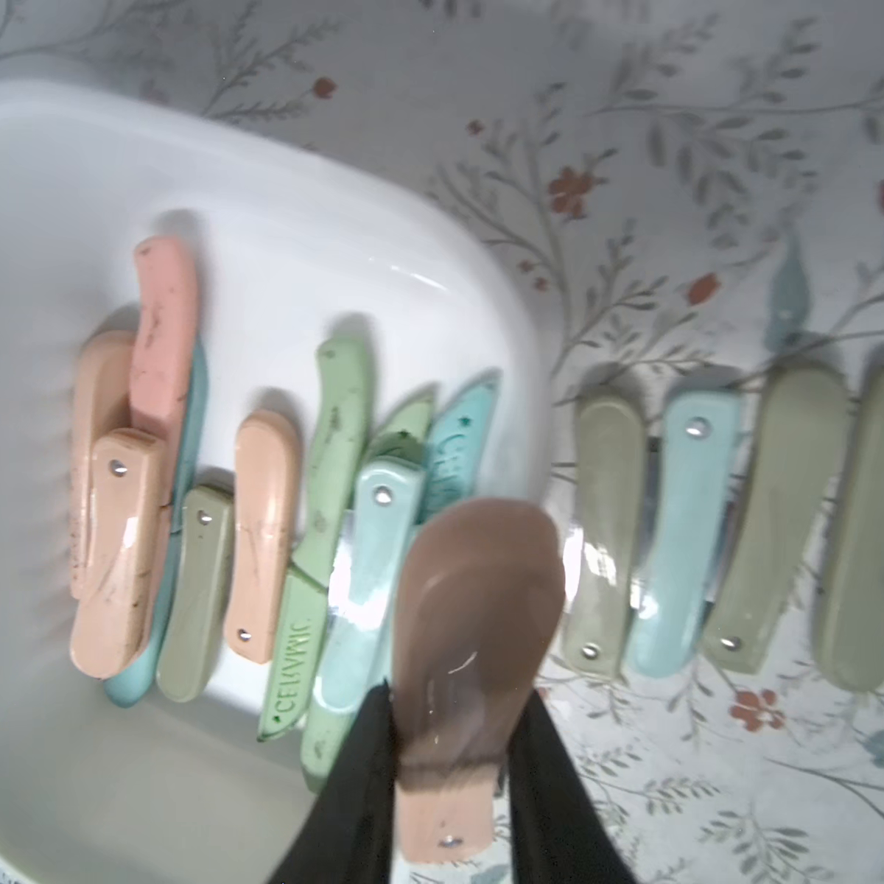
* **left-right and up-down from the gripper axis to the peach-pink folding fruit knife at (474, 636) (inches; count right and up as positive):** (0.1, 1.2)
